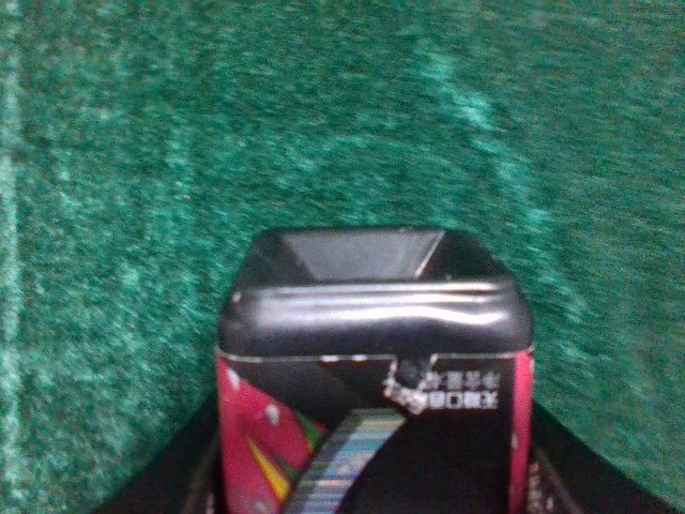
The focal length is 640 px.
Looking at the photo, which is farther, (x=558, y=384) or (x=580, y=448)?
(x=558, y=384)

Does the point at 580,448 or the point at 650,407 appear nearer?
the point at 580,448

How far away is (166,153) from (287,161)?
0.031 m

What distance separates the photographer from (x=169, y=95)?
16.7cm

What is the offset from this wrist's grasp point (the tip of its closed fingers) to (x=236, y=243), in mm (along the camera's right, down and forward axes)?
(-32, -35, 50)

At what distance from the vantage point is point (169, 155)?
0.551 feet

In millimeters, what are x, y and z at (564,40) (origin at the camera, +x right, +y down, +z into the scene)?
(58, -58, 170)

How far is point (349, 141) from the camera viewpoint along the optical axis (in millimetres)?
169

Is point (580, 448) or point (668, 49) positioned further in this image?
point (668, 49)

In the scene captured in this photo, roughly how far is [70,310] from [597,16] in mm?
157

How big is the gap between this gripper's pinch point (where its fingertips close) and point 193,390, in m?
0.069

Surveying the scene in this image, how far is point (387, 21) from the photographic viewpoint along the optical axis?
0.549ft

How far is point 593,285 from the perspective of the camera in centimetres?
17.5

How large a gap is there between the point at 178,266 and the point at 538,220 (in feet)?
0.317

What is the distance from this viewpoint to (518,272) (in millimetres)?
175

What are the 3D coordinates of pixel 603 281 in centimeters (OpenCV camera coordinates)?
(7.1, 0.5, 17.5)

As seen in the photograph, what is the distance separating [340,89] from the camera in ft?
0.552

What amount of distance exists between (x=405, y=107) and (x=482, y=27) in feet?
0.093

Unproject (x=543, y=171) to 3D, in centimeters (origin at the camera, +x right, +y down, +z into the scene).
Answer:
(5.4, -2.4, 17.3)

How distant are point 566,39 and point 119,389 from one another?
5.86 inches

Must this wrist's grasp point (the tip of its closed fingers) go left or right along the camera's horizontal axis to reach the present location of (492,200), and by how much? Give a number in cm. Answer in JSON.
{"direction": "right", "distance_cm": 3.6}

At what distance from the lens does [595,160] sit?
0.567 ft

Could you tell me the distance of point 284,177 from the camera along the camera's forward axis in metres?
0.169
